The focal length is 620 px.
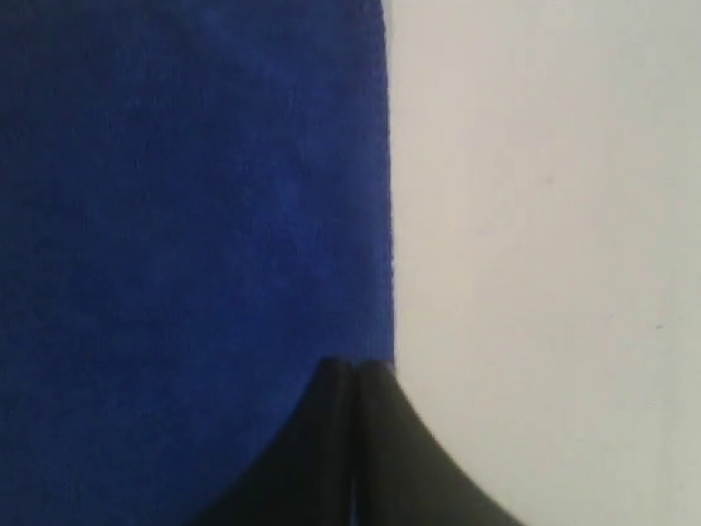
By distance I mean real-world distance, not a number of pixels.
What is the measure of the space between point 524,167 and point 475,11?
50mm

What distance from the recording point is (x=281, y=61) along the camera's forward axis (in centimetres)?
18.1

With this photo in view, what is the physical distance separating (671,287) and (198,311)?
151 millimetres

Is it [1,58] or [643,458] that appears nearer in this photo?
[1,58]

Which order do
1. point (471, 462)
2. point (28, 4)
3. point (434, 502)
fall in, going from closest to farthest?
1. point (434, 502)
2. point (28, 4)
3. point (471, 462)

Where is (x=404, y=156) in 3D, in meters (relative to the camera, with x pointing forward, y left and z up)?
(0.190, -0.017, 0.033)

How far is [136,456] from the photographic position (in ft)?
0.624

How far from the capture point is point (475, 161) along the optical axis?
0.192 meters

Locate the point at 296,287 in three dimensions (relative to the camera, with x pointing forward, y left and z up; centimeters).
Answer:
(18.9, 1.6, -0.7)

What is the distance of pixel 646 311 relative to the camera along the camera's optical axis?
0.203 metres

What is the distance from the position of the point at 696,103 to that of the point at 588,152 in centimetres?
3.8

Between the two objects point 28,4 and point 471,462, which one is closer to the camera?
point 28,4

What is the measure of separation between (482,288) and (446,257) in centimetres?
1.6

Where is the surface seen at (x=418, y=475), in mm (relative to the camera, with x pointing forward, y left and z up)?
(79, -9, -27)

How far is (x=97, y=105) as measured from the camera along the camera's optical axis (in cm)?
17.9

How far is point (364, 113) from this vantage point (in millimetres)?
185

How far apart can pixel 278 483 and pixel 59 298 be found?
0.133 metres

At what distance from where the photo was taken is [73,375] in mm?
186

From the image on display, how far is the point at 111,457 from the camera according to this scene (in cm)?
18.9

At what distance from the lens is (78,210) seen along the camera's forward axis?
18.1cm

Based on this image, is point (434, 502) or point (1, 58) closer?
point (434, 502)

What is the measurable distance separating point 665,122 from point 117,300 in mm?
178

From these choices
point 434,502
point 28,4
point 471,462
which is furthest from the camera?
point 471,462
